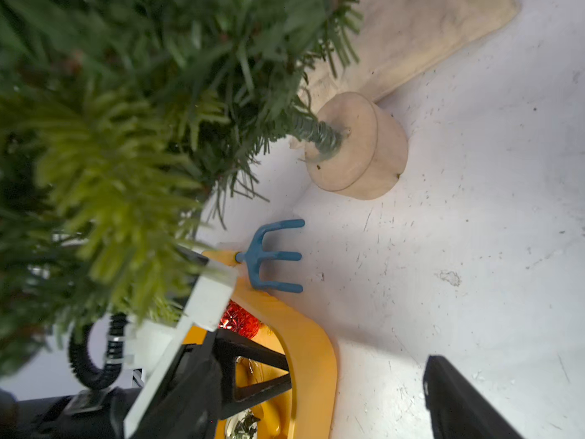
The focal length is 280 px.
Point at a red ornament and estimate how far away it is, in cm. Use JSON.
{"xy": [238, 318], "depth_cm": 32.9}
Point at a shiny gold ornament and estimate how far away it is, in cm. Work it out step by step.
Pixel: (241, 435)
Edges: (225, 428), (257, 434)
Span in the image = √((257 − 225)² + (434 − 428)²) = 33 px
True span ≈ 3.5 cm
Depth = focal length × true span ÷ span in the image = 280 × 3.5 ÷ 33 = 29.7 cm
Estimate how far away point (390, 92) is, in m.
0.259
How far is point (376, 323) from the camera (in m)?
0.248
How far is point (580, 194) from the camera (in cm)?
16.3
